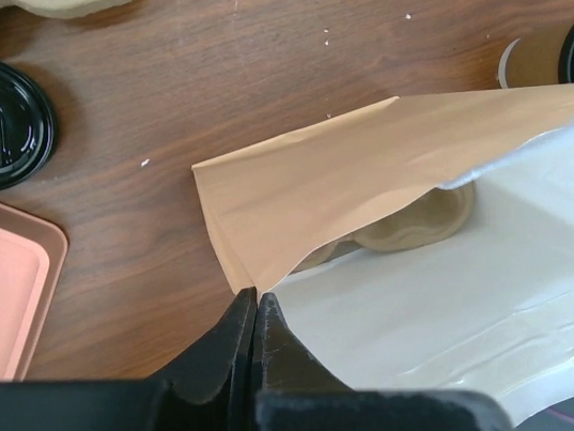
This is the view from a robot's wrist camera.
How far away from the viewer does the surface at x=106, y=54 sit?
~33.3 centimetres
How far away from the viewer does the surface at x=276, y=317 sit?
~11.1 centimetres
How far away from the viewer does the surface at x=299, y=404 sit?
~3.2 centimetres
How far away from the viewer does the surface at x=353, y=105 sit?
~40.1 centimetres
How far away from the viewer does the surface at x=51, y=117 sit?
~29.2 centimetres
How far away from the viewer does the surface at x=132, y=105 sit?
~34.8 centimetres
